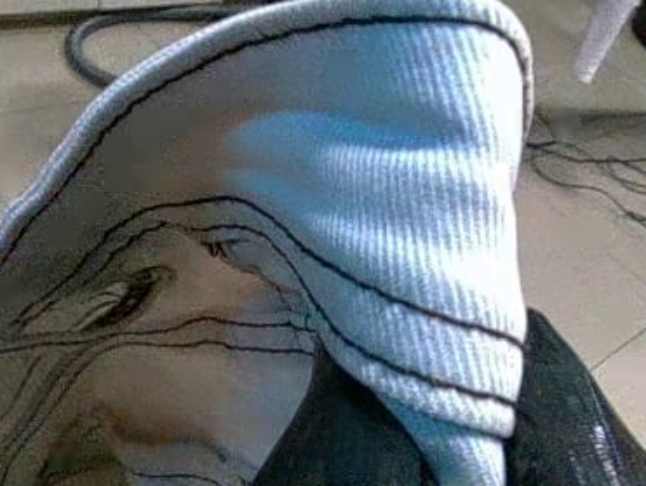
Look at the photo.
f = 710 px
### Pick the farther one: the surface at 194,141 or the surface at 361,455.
the surface at 194,141

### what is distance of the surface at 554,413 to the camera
~63 millimetres

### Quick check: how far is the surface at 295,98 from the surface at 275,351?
~51 millimetres

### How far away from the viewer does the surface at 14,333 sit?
~111 millimetres

